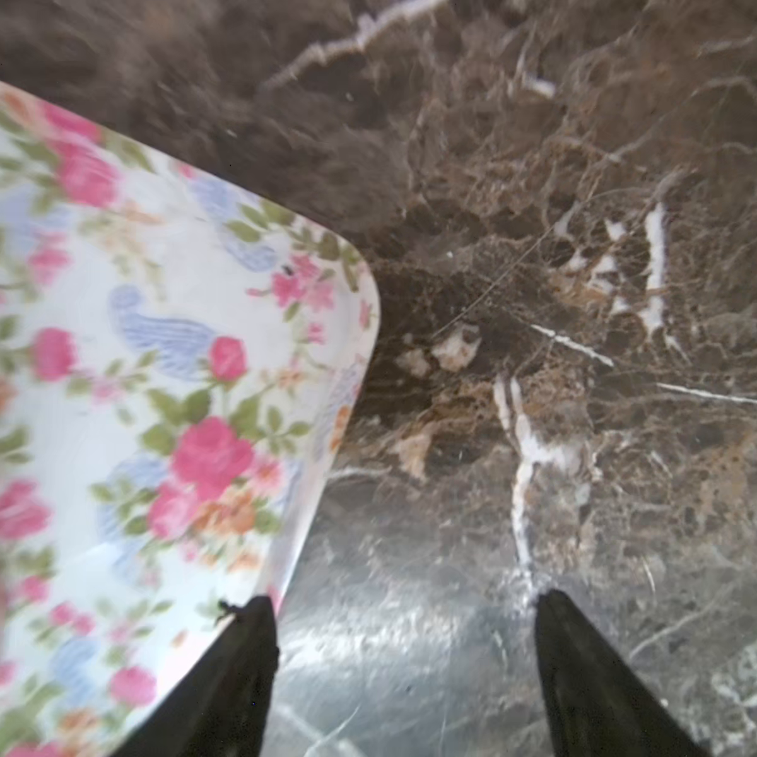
Hey, is the floral tray at [125, 327] within 20 cm of your fingertips right now?

yes

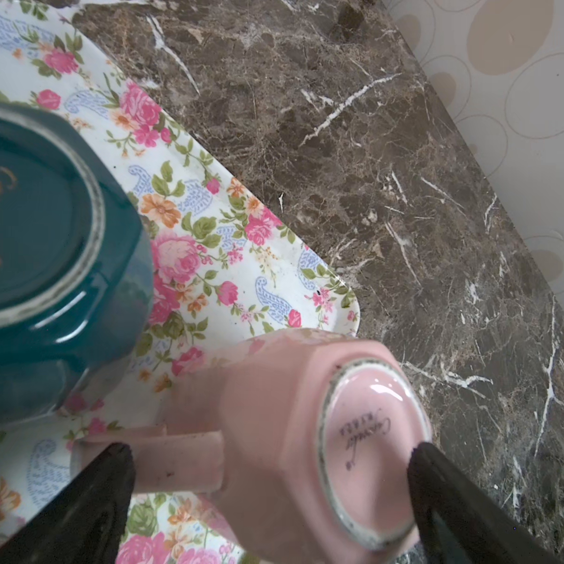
Hey, is the pink mug at [288, 431] within 4.4 cm of your fingertips right now?

yes

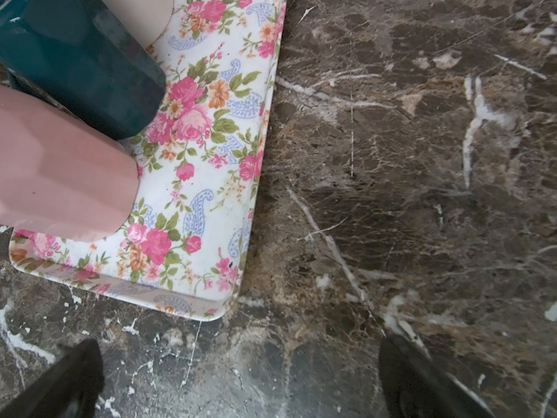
Hey, is the teal mug at [48, 26] within 30 cm of your fingertips right now?

yes

